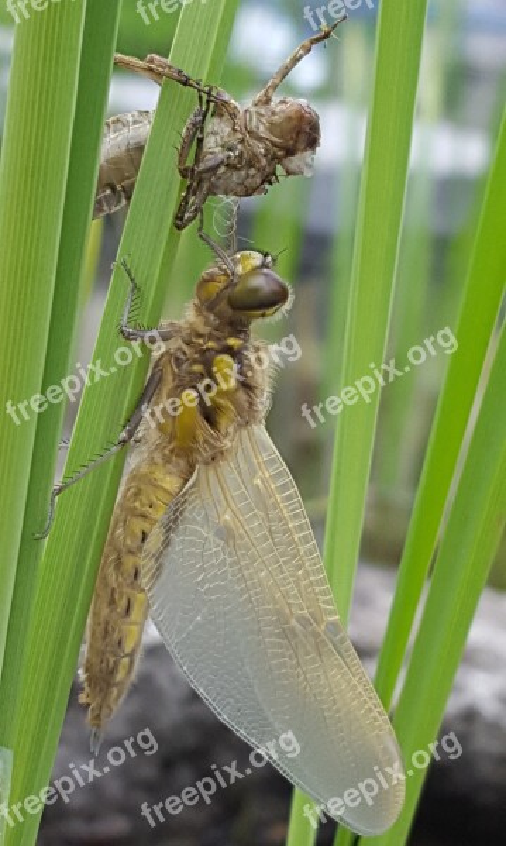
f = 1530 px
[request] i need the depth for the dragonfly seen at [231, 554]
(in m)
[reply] approx. 0.129 meters
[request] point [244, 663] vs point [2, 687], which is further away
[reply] point [244, 663]
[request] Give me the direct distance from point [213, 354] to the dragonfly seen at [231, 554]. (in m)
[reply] approx. 0.017 meters
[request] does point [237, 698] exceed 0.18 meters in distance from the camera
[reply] no
